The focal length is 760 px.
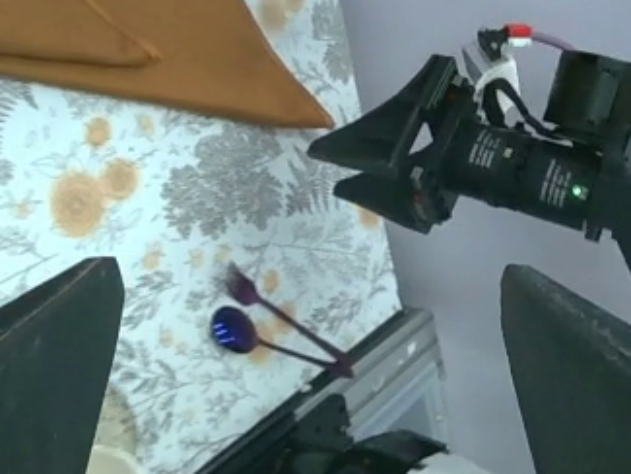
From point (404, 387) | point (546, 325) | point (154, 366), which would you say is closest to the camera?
point (546, 325)

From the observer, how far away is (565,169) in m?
0.502

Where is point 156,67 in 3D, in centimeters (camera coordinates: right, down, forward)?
(-12.4, -13.3, 58.8)

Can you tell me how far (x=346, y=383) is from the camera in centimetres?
78.5

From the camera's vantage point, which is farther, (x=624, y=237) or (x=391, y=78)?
(x=391, y=78)

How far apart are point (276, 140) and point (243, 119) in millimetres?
49

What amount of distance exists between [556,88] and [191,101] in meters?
0.283

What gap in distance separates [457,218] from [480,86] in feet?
0.967

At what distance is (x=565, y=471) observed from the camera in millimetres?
115

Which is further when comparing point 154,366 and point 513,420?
point 513,420

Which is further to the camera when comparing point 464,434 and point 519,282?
point 464,434

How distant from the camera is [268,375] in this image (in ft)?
2.275

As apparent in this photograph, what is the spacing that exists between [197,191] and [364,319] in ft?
0.885

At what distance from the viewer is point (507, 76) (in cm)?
57.9

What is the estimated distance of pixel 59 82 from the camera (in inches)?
20.42

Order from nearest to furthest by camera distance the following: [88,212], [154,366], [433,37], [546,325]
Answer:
1. [546,325]
2. [88,212]
3. [154,366]
4. [433,37]

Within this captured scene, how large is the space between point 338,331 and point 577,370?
67.5 centimetres

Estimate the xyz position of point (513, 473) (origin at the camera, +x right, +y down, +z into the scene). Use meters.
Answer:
(0.235, 0.278, 0.919)

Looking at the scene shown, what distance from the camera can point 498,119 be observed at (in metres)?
0.565

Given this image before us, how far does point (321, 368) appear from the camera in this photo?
2.477 feet

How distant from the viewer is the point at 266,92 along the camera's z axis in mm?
684

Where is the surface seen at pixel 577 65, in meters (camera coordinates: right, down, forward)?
(0.178, -0.117, 0.509)

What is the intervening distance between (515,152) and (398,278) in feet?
1.273
